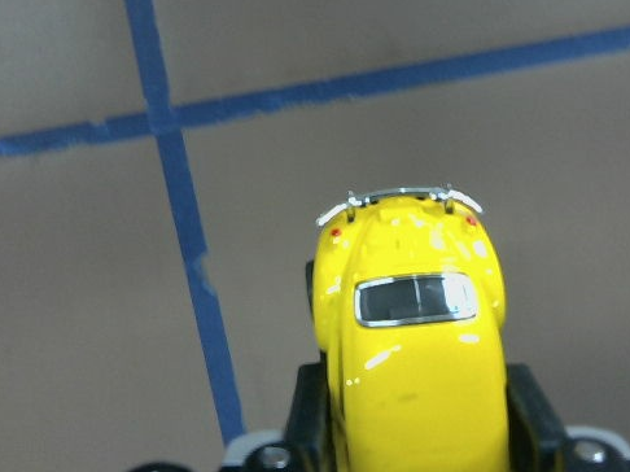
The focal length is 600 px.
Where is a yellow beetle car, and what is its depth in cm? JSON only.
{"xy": [408, 284], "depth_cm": 13.2}
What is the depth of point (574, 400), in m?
0.25
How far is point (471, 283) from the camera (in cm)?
13.3
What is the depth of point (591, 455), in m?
0.11
